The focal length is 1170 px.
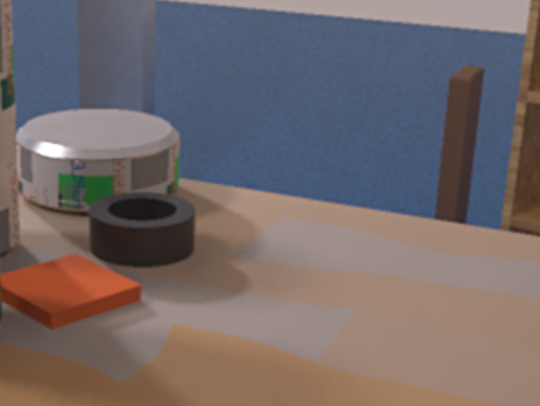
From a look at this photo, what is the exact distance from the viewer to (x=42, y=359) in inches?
16.87

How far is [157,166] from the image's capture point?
0.583 meters

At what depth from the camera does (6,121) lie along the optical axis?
19.77 inches

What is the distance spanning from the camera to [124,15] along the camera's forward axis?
2405mm
